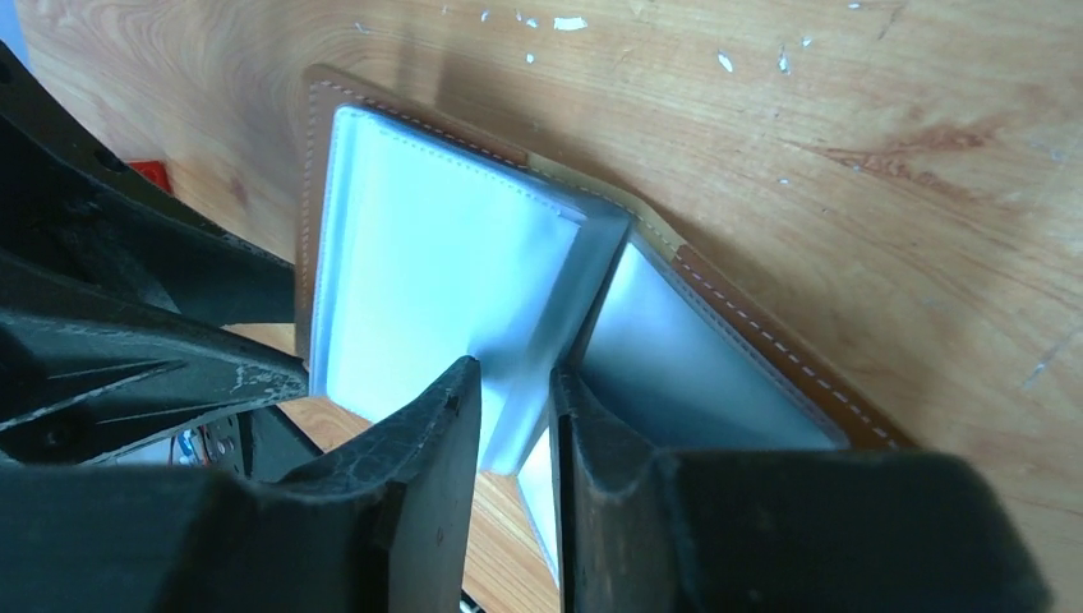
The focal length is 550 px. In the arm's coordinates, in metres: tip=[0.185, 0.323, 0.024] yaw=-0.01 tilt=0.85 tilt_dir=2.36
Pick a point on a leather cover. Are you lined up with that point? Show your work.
Leather cover: at (336, 90)
Where the gripper would land if lowered straight down: (514, 369)
Error right in the image ≈ -0.034 m
Error up in the image ≈ 0.073 m
Image right, in the arm's axes = (cos(yaw), sin(yaw)) = (cos(-0.01), sin(-0.01)) = (1.000, -0.010)
Image up, in the arm's axes = (-sin(yaw), cos(yaw)) = (0.010, 1.000)
Move = error right × image right + error up × image up = -0.034 × (1.000, -0.010) + 0.073 × (0.010, 1.000) = (-0.033, 0.073) m
Goal = tip + move = (0.185, 0.323) + (-0.033, 0.073) = (0.152, 0.396) m
Distance to move = √((-0.033)² + 0.073²) = 0.080 m
Lined up (within 0.02 m)? 0.080 ≥ 0.02, so no
